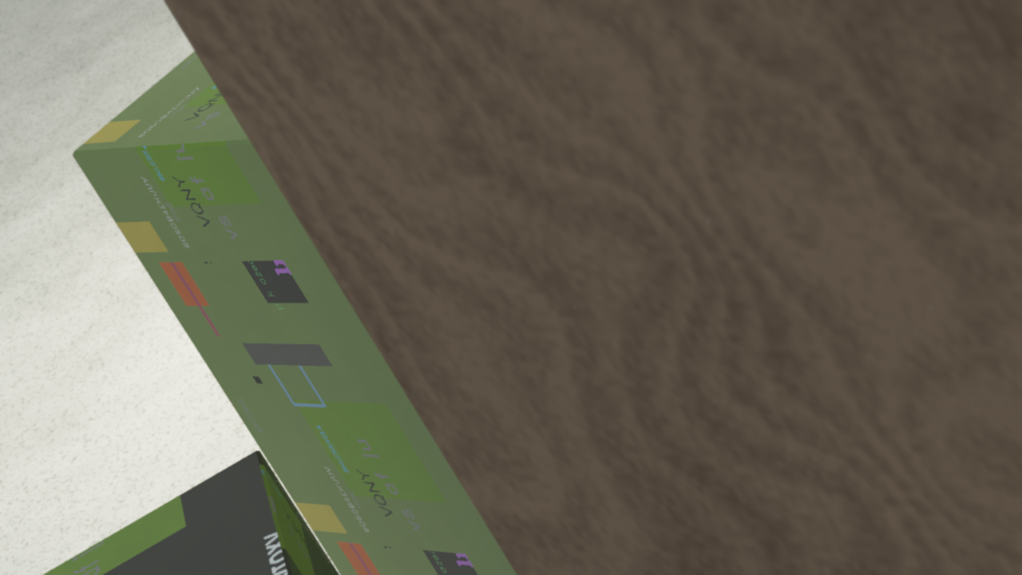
Prompt: Give me the direct distance from the spot at 87,62 to the spot at 579,540. Use centimeters.
Response: Around 127 cm, point to point.

Prompt: How far back from the spot at 315,443 is the spot at 87,62 along the optical axis (centimeters)?
Response: It's 90 cm deeper.

Prompt: How far is the spot at 213,384 from where the picture was taken (centimeters)?
Response: Depth: 135 cm.

Prompt: For my depth test, please say which of the spot at 184,553 and the spot at 579,540 is the farther object.
Response: My answer is the spot at 184,553.

Prompt: Estimate how far from the lens the spot at 829,486 is. Use centimeters.
Response: I'd estimate 55 cm.

Prompt: What distance separates the spot at 213,384 from the spot at 315,443 (centimeters)?
Response: Roughly 40 cm.

Prompt: Does the gap between the lens and the spot at 786,469 exceed 100 cm?
Response: No.

Prompt: What is the distance between the spot at 786,469 and the spot at 829,486, measured point to point (centimeters)?
Response: roughly 1 cm

